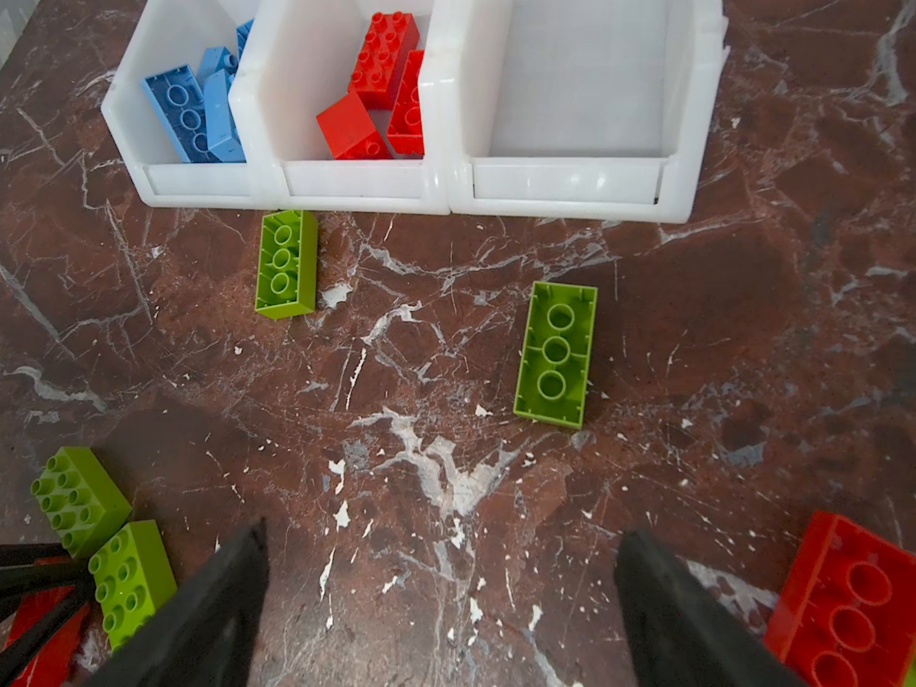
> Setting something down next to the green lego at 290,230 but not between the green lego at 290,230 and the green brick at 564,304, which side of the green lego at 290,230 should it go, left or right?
left
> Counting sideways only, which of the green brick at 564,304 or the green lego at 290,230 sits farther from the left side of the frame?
the green brick
